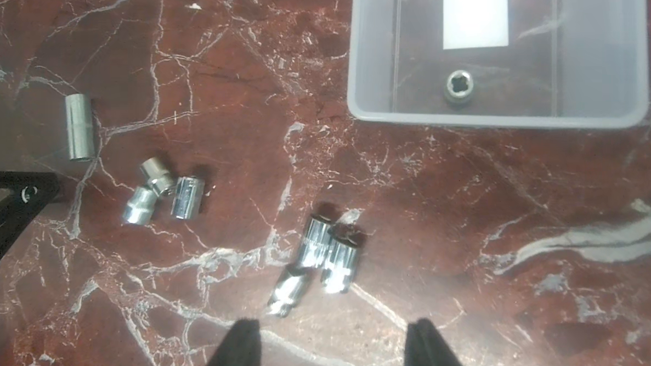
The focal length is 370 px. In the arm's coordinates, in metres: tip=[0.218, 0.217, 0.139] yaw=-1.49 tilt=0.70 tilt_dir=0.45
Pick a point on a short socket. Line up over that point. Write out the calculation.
Short socket: at (158, 176)
Where the gripper would land: (395, 261)
Error right in the picture ≈ -0.160 m
Error up in the picture ≈ 0.047 m
Picture right, in the arm's axes = (cos(yaw), sin(yaw)) = (cos(-1.49), sin(-1.49)) = (0.081, -0.997)
Picture up, in the arm's axes = (-sin(yaw), cos(yaw)) = (0.997, 0.081)
Move = error right × picture right + error up × picture up = -0.160 × (0.081, -0.997) + 0.047 × (0.997, 0.081) = (0.034, 0.163) m
New position = tip + move = (0.218, 0.217) + (0.034, 0.163) = (0.252, 0.380) m
Distance to move = √(0.034² + 0.163²) = 0.167 m
Lined up before the move (within 0.02 m)? 0.167 ≥ 0.02, so no
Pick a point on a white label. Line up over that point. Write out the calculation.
White label: at (476, 23)
Where the gripper would land: (395, 261)
Error right in the picture ≈ 0.052 m
Error up in the picture ≈ 0.128 m
Picture right, in the arm's axes = (cos(yaw), sin(yaw)) = (cos(-1.49), sin(-1.49)) = (0.081, -0.997)
Picture up, in the arm's axes = (-sin(yaw), cos(yaw)) = (0.997, 0.081)
Move = error right × picture right + error up × picture up = 0.052 × (0.081, -0.997) + 0.128 × (0.997, 0.081) = (0.132, -0.041) m
New position = tip + move = (0.218, 0.217) + (0.132, -0.041) = (0.350, 0.176) m
Distance to move = √(0.132² + (-0.041)²) = 0.138 m
Lined up before the move (within 0.02 m)? 0.138 ≥ 0.02, so no
